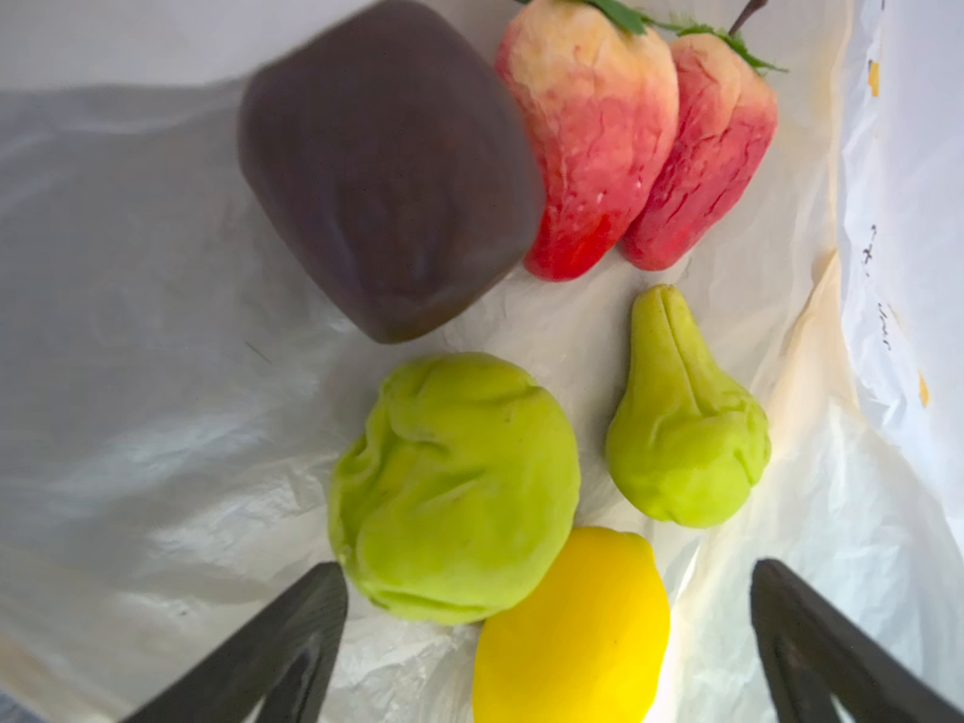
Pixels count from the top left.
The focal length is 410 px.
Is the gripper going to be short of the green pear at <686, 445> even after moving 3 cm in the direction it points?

Yes.

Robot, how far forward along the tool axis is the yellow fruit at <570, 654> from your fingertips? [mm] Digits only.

15

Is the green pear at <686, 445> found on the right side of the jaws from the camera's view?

Yes.

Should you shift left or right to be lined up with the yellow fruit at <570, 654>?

right

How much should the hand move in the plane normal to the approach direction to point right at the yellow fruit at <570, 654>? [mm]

11 to the right, 50 down

